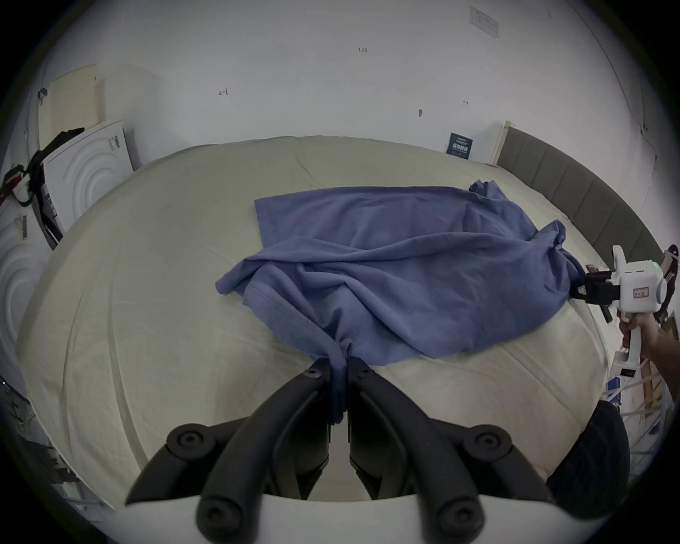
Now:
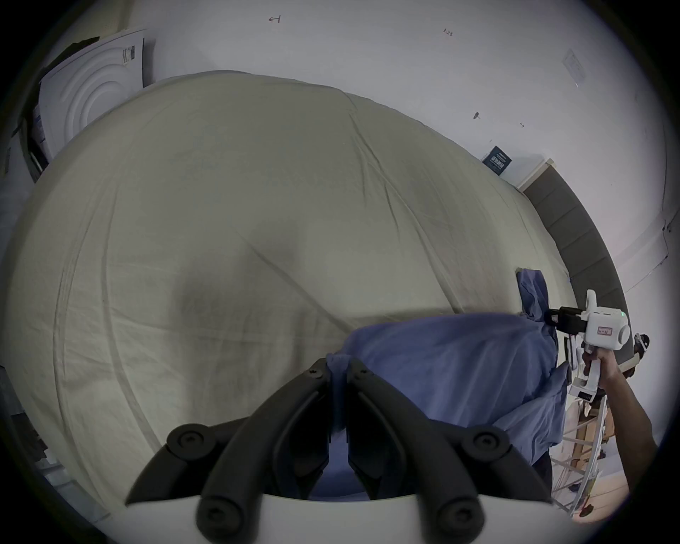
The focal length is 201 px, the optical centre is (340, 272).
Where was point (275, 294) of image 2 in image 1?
[213, 268]
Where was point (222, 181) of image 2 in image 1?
[190, 216]
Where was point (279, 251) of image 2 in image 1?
[221, 244]
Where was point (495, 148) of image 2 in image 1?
[452, 135]
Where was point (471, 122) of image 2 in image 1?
[418, 120]
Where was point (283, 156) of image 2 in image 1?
[233, 192]
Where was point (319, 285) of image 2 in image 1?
[246, 257]
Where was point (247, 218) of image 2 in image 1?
[203, 232]
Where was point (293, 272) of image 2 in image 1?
[228, 253]
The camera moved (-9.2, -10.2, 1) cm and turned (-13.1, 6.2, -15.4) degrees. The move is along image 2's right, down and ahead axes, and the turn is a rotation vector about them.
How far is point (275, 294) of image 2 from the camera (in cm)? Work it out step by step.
Match in image 1: (213, 268)
Lens distortion: too large to triangulate
Estimated depth ≈ 15.6 cm
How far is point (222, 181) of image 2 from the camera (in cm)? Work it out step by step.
Match in image 1: (190, 216)
Lens distortion: too large to triangulate
Estimated depth ≈ 18.7 cm
